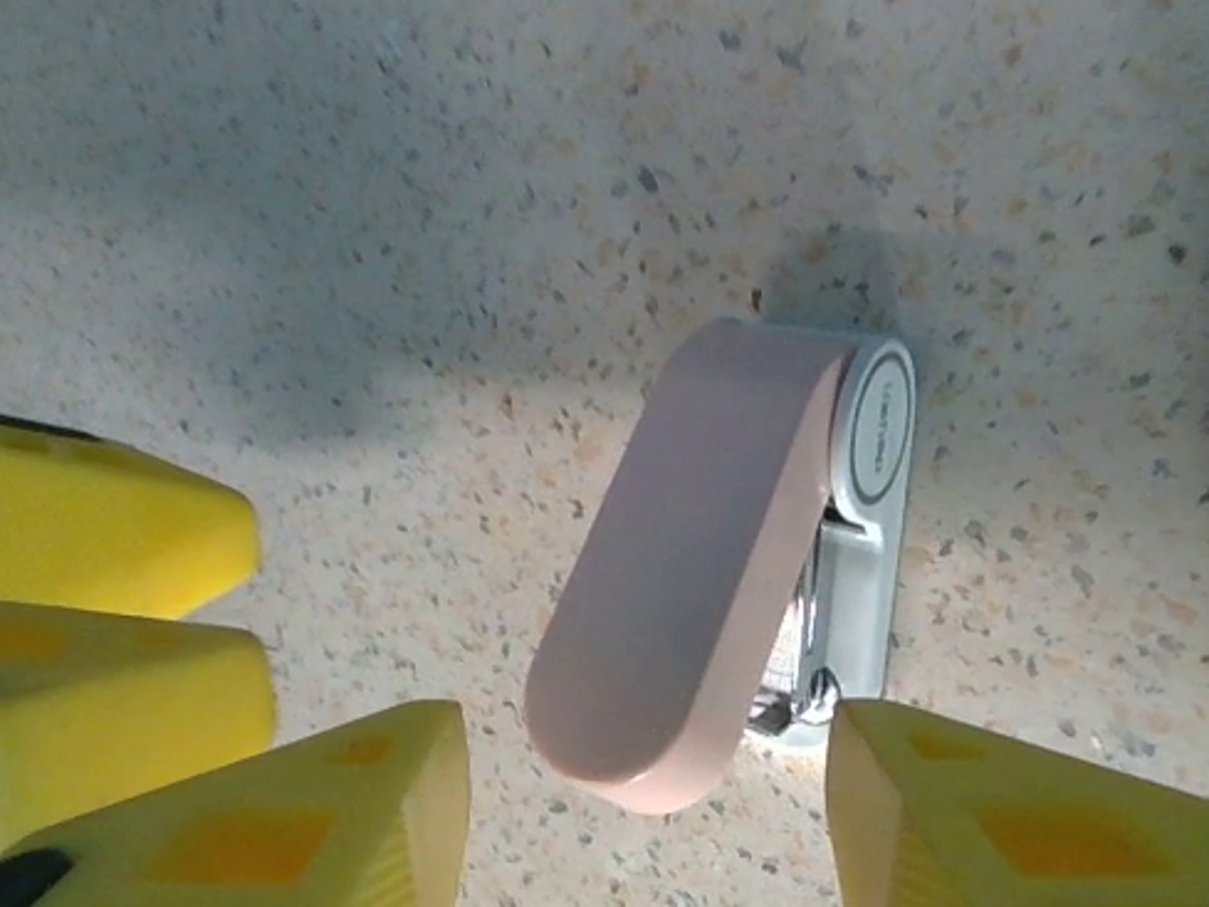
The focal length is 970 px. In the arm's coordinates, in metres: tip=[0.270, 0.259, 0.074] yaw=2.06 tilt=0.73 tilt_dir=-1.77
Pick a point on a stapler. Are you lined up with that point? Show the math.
Stapler: at (723, 606)
Spot straight below the gripper: (733, 697)
Error right in the picture ≈ -0.003 m
Error up in the picture ≈ 0.009 m
Picture right, in the arm's axes = (cos(yaw), sin(yaw)) = (cos(2.06), sin(2.06)) = (-0.470, 0.883)
Picture up, in the arm's axes = (-sin(yaw), cos(yaw)) = (-0.883, -0.470)
Move = error right × picture right + error up × picture up = -0.003 × (-0.470, 0.883) + 0.009 × (-0.883, -0.470) = (-0.007, -0.007) m
Target = tip + move = (0.270, 0.259) + (-0.007, -0.007) = (0.263, 0.252) m
Length of the move = √((-0.007)² + (-0.007)²) = 0.010 m
Lined up (within 0.02 m)? 0.010 < 0.02, so yes
